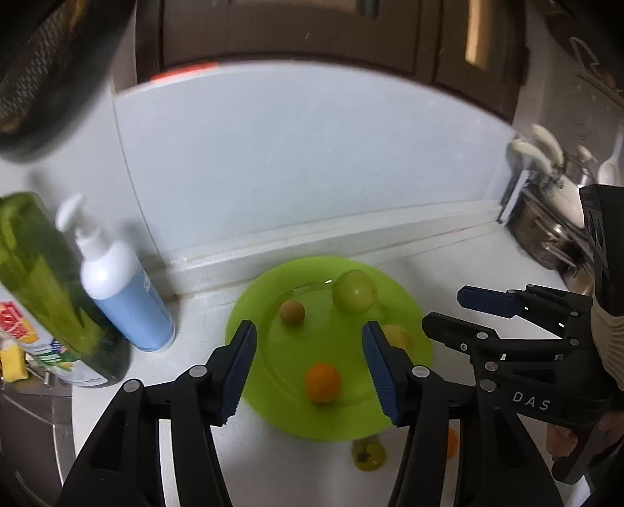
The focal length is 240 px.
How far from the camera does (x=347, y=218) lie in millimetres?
316

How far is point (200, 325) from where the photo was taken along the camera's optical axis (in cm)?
25.3

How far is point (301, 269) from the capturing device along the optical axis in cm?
30.0

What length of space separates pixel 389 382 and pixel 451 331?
0.254 feet

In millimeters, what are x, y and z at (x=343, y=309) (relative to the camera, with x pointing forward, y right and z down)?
(255, 37, 49)

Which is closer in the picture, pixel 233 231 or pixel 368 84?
pixel 368 84

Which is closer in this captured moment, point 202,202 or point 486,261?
point 202,202

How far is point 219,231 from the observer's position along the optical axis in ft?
0.846

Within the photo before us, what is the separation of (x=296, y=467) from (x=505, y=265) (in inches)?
19.18

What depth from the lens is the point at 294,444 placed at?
0.563ft

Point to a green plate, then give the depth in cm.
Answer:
(269,394), 19.3 cm

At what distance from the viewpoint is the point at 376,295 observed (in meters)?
0.254

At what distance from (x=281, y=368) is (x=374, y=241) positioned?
0.226 meters

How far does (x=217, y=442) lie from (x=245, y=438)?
0.028 meters

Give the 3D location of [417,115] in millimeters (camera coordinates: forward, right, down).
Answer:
(234, 134, -187)

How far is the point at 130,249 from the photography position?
162 mm

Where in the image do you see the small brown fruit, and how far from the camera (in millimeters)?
(291, 311), 246 millimeters

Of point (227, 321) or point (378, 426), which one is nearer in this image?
point (378, 426)

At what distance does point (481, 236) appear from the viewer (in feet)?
1.390

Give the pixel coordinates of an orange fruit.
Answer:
(322, 382)
